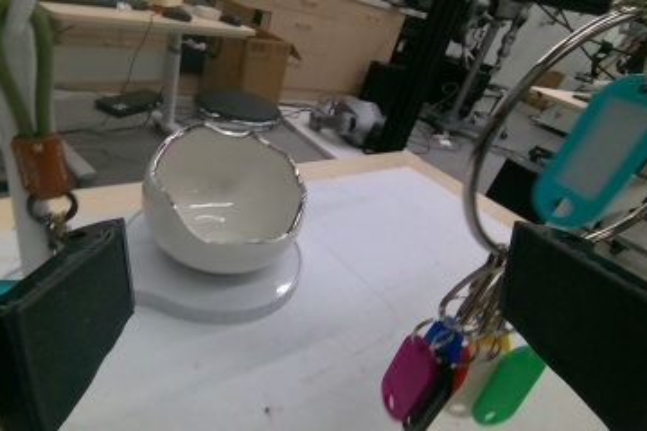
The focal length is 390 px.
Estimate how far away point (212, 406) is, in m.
0.250
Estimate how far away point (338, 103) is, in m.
2.545
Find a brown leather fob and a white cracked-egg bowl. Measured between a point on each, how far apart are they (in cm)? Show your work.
Brown leather fob: at (40, 162), depth ~ 20.8 cm
White cracked-egg bowl: at (223, 211), depth ~ 38.0 cm
Difference across the image ~ 7.9 cm
Depth difference = 38.0 - 20.8 = 17.2 cm
Total distance = sqrt(difference across the image**2 + depth difference**2) = sqrt(7.9**2 + 17.2**2) = 18.9 cm
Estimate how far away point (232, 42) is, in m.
2.189
